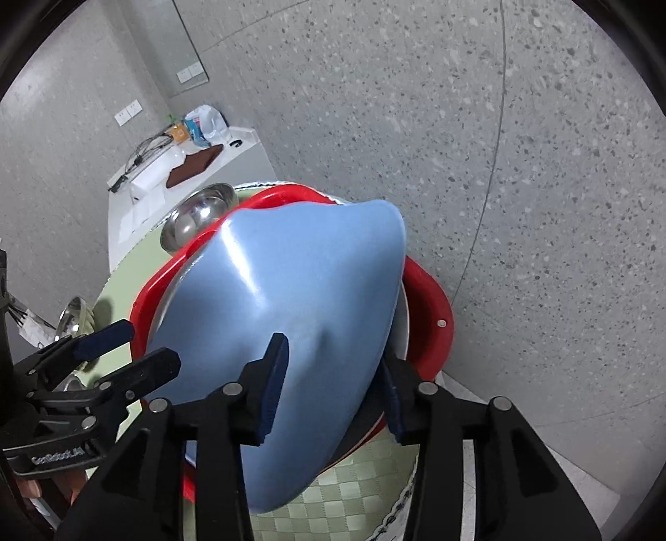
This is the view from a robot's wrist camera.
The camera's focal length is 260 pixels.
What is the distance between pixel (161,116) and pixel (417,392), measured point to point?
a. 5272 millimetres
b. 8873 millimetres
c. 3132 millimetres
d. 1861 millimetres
d
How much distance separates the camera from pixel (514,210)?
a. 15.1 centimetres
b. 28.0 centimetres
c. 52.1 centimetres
b
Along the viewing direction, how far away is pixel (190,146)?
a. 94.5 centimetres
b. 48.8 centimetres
a
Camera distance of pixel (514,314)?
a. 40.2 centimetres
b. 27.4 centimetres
a
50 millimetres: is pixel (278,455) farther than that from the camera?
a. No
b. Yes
b
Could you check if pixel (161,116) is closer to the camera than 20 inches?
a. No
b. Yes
a
